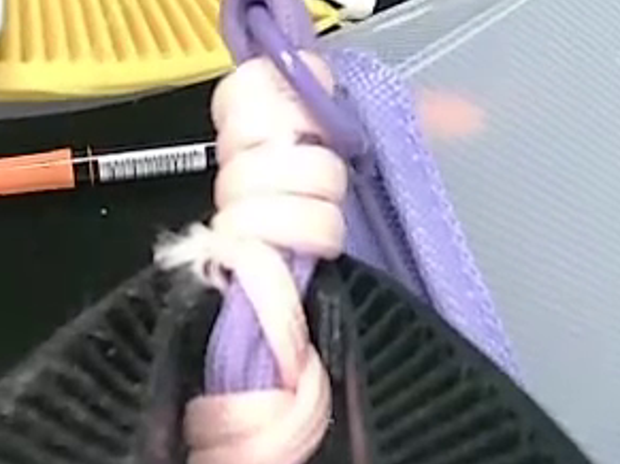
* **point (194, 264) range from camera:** 11.4cm
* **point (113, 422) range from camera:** 9.5cm
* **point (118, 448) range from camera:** 9.2cm
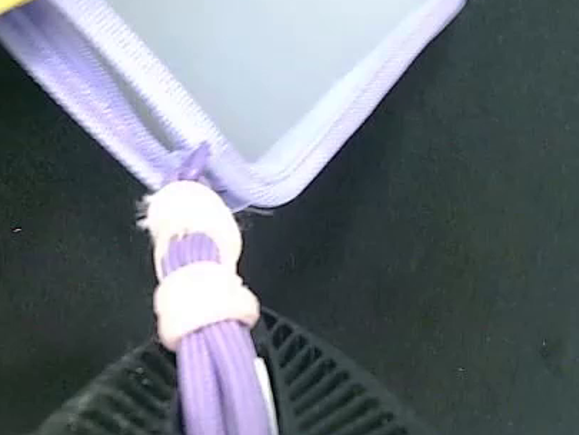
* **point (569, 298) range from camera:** 36.7cm
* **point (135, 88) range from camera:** 19.8cm
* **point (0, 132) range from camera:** 24.0cm
